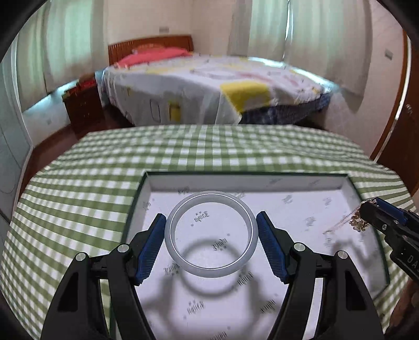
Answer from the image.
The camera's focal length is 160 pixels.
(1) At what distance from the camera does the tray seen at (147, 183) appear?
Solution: 20.1 cm or so.
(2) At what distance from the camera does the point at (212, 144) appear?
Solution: 31.3 cm or so.
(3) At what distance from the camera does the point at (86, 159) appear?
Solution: 27.2 cm or so.
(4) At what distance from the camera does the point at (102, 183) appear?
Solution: 22.7 cm or so.
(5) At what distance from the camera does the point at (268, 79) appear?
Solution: 63.2 cm or so.
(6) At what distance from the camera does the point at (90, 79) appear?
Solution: 120.3 cm or so.
